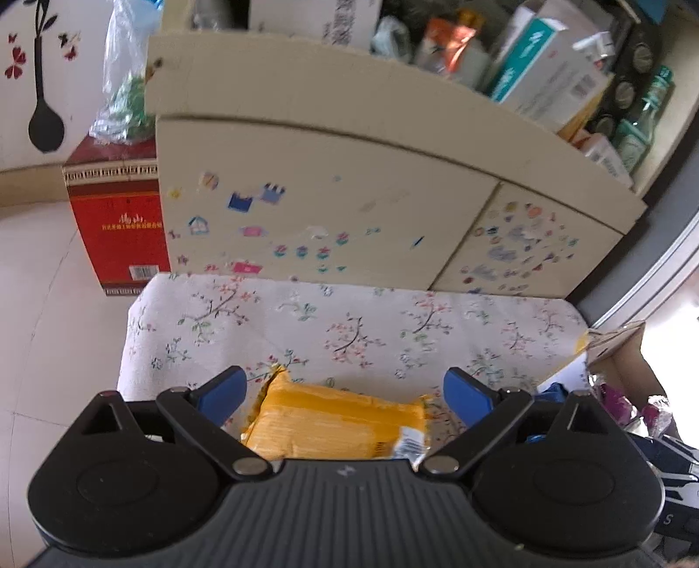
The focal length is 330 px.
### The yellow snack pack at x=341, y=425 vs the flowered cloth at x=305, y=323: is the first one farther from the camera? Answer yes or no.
No.

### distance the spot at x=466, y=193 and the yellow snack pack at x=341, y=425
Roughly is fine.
Roughly 20cm.

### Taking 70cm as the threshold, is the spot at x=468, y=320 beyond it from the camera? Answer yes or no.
No.

